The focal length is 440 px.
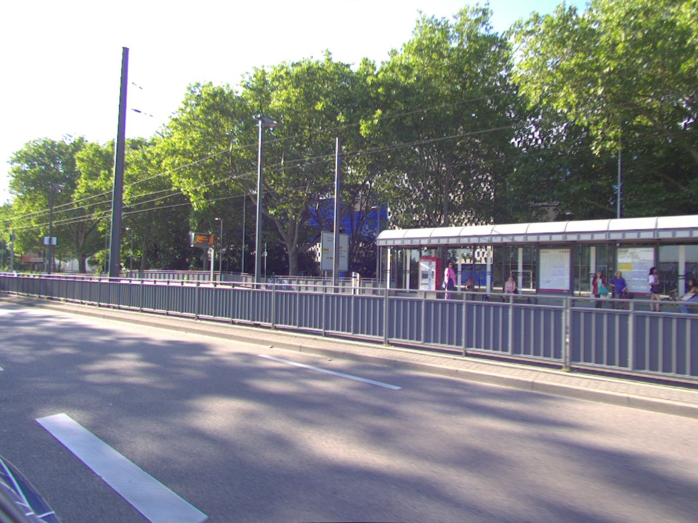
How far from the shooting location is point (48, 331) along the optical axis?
1051 cm

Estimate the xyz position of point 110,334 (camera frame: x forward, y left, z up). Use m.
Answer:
(9.87, 5.35, -1.60)

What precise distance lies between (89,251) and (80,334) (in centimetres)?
7206

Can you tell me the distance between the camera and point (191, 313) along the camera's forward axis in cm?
1095

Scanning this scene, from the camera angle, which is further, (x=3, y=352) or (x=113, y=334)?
(x=113, y=334)

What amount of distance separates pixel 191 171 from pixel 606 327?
3542 centimetres

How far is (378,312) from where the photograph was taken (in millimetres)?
7452

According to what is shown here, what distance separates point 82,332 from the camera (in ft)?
33.5

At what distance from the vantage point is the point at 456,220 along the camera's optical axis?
164 feet

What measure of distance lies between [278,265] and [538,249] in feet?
145

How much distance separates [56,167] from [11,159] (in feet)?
23.5

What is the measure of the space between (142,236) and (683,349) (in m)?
63.8

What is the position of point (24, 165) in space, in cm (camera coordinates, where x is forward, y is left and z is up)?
(6563, 4835, 1392)

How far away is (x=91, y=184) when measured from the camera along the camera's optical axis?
192 feet

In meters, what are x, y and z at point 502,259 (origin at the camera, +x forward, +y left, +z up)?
(18.75, -6.68, 0.10)

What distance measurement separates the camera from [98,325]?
1134 cm

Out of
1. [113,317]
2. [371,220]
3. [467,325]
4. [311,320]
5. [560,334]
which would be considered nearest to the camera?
[560,334]

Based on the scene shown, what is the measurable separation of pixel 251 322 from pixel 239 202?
4730 centimetres

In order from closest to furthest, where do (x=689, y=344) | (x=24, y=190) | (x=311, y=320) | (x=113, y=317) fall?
(x=689, y=344)
(x=311, y=320)
(x=113, y=317)
(x=24, y=190)

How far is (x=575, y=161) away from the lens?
2583 cm

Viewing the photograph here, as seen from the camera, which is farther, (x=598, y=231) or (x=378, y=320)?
(x=598, y=231)

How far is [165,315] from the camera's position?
40.2 ft

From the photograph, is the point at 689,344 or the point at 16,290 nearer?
the point at 689,344
